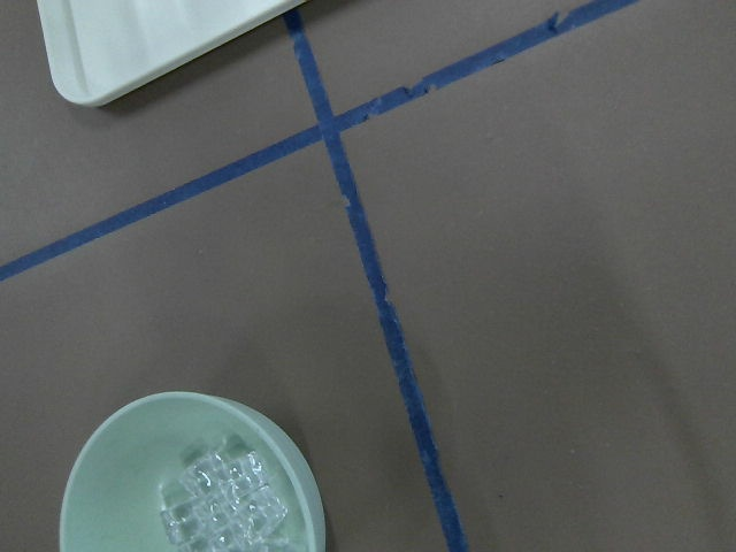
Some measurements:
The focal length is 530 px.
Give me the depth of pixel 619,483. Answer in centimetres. 24.4 centimetres
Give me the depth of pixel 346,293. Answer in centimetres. 29.1 centimetres
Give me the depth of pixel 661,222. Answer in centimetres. 25.0 centimetres
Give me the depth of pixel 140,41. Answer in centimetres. 34.7 centimetres
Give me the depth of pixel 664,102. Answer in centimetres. 25.5 centimetres
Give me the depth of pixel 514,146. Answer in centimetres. 27.3 centimetres
